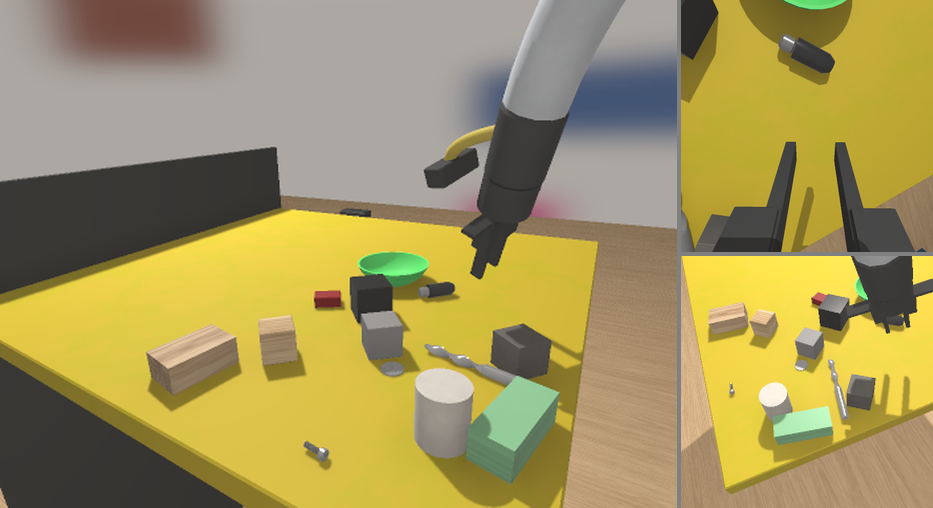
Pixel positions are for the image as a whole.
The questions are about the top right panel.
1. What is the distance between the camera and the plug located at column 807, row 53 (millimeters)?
Approximately 159 mm.
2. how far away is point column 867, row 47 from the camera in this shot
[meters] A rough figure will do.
It's 0.19 m away.
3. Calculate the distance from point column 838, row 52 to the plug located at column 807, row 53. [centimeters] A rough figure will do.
Roughly 4 cm.
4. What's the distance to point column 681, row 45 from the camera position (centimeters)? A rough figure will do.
Approximately 13 cm.
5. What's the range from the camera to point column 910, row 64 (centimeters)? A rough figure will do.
It's about 21 cm away.
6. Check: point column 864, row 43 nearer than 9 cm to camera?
Nope
